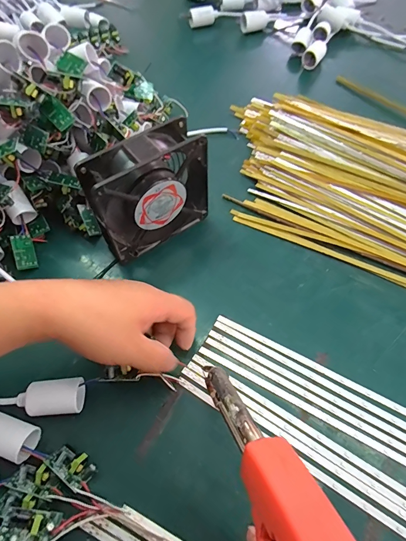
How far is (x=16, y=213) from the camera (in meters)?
0.371

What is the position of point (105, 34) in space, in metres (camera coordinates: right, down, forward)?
(-0.175, -0.426, 0.621)

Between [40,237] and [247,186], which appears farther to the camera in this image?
[247,186]

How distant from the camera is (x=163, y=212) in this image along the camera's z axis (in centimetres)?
36.0

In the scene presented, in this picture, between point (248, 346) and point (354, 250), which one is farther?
point (354, 250)

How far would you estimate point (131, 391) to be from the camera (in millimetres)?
315

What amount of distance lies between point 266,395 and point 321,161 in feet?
0.948

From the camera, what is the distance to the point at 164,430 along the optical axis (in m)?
0.298

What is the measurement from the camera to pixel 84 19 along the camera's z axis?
60.8cm

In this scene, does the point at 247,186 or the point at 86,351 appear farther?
the point at 247,186

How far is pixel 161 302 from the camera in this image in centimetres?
28.2

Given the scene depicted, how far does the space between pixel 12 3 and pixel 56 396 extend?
72.3cm

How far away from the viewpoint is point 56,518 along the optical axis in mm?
254

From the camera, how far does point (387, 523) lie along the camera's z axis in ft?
0.855

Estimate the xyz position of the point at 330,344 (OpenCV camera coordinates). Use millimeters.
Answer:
(123, 72, 335)

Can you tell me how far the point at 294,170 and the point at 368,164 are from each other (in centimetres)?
8.5

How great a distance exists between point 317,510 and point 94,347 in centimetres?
17.1

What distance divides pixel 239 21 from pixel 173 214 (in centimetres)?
49.0

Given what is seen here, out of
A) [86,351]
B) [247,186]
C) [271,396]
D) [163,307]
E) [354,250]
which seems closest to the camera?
[86,351]

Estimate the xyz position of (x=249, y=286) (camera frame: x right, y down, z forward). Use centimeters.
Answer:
(5.0, 1.7, 37.0)

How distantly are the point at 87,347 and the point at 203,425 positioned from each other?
0.411 ft

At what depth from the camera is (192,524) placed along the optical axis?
263 mm

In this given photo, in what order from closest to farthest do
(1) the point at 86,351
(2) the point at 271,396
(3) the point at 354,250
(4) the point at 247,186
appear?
(1) the point at 86,351, (2) the point at 271,396, (3) the point at 354,250, (4) the point at 247,186
